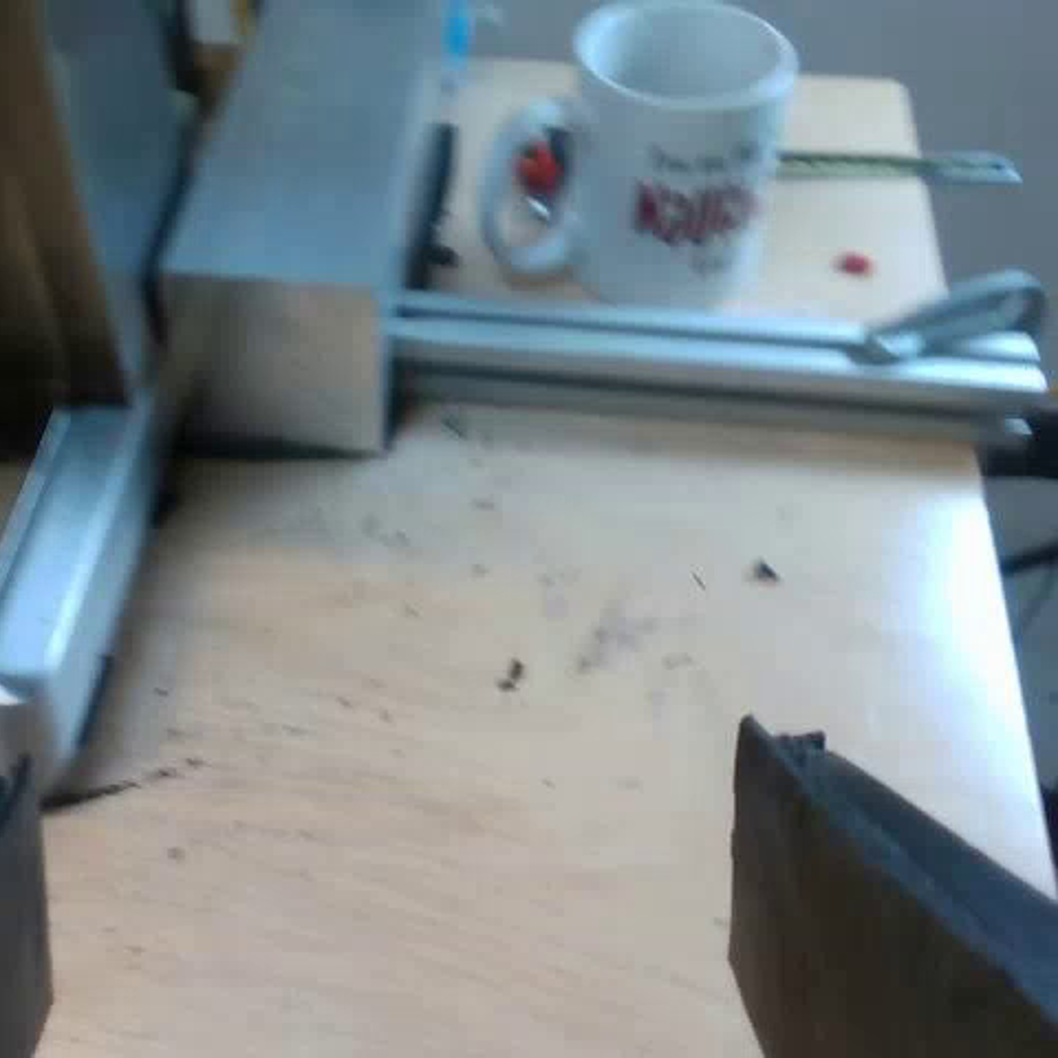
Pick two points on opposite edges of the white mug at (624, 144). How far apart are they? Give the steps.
Physical size ≈ 10.6 cm
Edge pixels: (509, 120), (773, 175)
Size in pixels = √((773 − 509)² + (175 − 120)²) = 270 px
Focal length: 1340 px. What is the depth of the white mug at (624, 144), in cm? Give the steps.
Distance from the camera = focal length × physical size / size in pixels = 1340 × 10.6 / 270 = 52.6 cm
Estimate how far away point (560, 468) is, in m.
0.51
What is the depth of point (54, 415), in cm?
45.3
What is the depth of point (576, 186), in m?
0.55
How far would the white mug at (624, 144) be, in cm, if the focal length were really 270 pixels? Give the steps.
Distance from the camera = focal length × physical size / size in pixels = 270 × 10.6 / 270 = 10.6 cm
